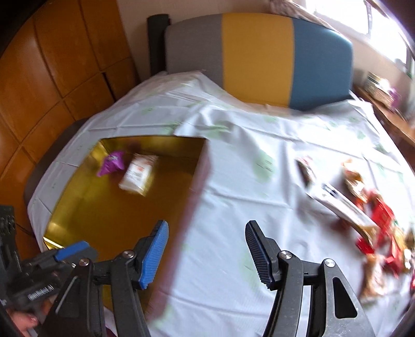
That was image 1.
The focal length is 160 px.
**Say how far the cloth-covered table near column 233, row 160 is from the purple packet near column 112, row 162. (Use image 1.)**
Approx. 0.24 metres

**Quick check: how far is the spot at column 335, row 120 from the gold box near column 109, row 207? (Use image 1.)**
Approx. 0.91 metres

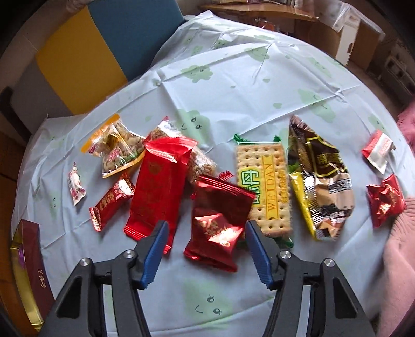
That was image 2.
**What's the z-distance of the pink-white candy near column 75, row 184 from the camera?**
Approx. 0.19 metres

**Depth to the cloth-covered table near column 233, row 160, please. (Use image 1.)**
Approx. 0.28 metres

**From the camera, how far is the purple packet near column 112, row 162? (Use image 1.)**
Approx. 0.29 metres

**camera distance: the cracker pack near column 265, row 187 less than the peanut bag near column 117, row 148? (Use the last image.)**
Yep

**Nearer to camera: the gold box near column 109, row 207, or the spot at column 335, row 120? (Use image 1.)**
The gold box near column 109, row 207

